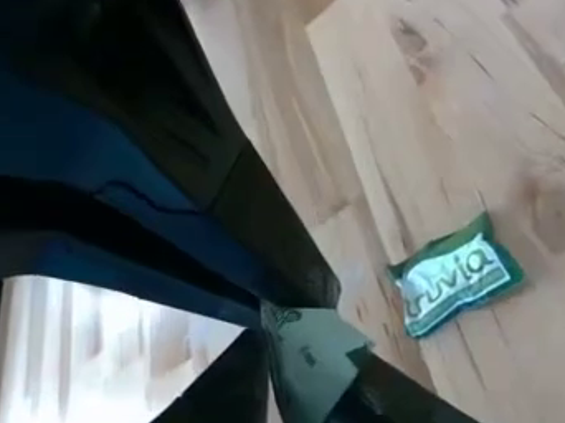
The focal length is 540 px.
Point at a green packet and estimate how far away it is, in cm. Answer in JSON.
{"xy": [463, 270], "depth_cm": 20.4}
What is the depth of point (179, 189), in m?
0.090
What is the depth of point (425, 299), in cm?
21.3
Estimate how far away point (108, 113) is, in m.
0.082
